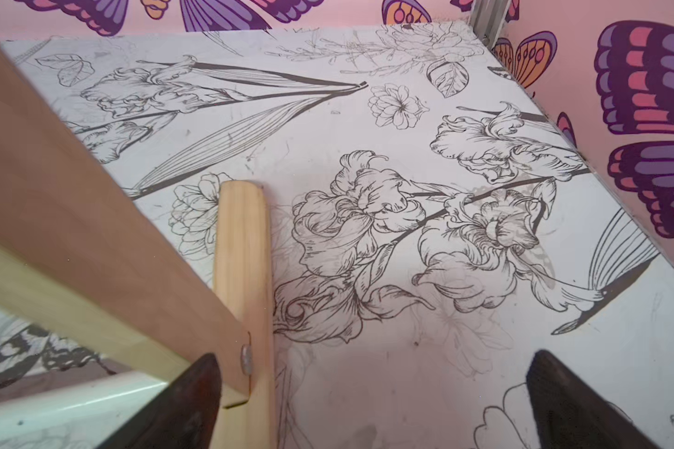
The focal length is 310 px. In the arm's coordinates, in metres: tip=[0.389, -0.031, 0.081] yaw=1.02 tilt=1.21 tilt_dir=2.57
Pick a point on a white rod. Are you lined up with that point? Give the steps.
White rod: at (53, 406)
Going straight down, the gripper lands at: (368, 419)
Gap right in the image ≈ -0.128 m
Gap up in the image ≈ -0.002 m
Image right, in the arm's axes = (cos(yaw), sin(yaw)) = (cos(1.02), sin(1.02)) = (0.523, 0.852)
Image up, in the arm's axes = (-sin(yaw), cos(yaw)) = (-0.852, 0.523)
Move = gap right * image right + gap up * image up = -0.128 * (0.523, 0.852) + (-0.002) * (-0.852, 0.523) = (-0.065, -0.110) m
New position = tip + move = (0.389, -0.031) + (-0.065, -0.110) = (0.324, -0.141) m
Length of the move = sqrt((-0.065)^2 + (-0.110)^2) = 0.128 m
Lined up (within 0.02 m)? 0.128 >= 0.02, so no
